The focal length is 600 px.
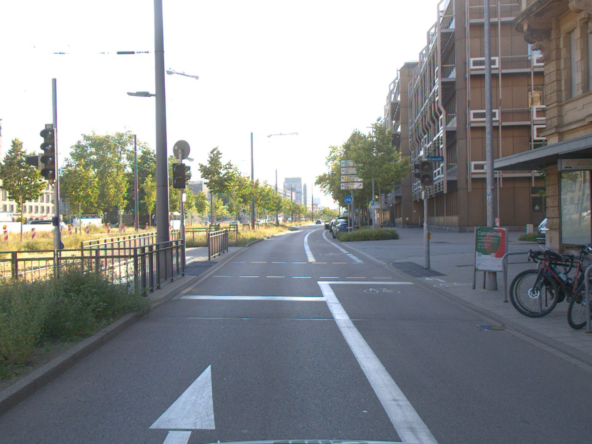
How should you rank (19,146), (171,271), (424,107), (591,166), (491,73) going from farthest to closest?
(424,107), (19,146), (591,166), (171,271), (491,73)

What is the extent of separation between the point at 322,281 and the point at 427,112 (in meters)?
47.0

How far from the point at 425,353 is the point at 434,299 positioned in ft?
14.9

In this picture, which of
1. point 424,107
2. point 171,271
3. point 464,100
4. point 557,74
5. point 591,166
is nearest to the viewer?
point 171,271

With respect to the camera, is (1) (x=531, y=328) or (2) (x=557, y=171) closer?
(1) (x=531, y=328)

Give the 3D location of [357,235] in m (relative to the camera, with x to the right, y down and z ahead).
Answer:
(4.50, 0.94, 43.37)

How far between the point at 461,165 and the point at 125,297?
1773 inches

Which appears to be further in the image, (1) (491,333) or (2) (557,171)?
(2) (557,171)

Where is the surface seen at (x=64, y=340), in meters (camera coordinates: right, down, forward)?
(-2.77, 1.35, 7.13)

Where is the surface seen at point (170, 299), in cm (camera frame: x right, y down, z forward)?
(-235, 138, 1113)

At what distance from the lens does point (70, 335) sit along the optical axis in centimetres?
724

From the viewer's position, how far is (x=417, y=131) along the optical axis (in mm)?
68418

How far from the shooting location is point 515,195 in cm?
4982

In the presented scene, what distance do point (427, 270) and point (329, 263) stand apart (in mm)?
3928

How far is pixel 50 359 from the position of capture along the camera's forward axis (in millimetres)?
6094

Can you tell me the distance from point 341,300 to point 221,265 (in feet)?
27.5

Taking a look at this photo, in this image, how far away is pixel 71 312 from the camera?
24.2ft

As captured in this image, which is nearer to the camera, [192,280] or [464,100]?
[192,280]

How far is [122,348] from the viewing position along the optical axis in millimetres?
7055

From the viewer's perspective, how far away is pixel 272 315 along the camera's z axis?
9.46 meters

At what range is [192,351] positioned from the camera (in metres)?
6.84

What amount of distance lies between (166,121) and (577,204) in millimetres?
14300

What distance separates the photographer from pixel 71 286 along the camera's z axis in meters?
7.92
